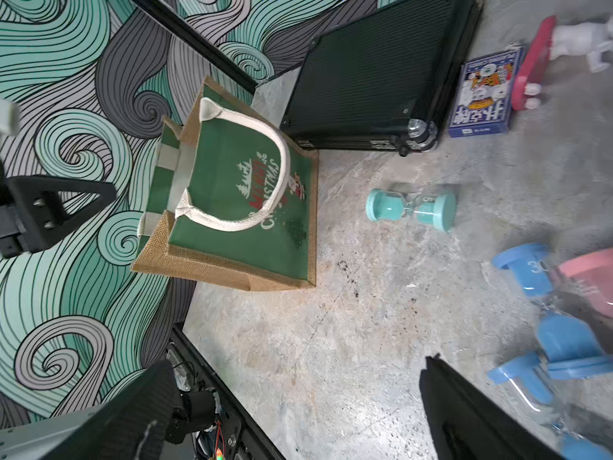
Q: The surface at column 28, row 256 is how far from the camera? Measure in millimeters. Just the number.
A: 512
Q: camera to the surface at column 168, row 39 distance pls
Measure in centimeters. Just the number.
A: 64.6
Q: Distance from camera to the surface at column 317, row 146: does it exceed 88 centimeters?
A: No
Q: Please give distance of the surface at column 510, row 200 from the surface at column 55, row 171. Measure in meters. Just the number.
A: 0.800
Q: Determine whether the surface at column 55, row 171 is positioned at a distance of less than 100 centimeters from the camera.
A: Yes
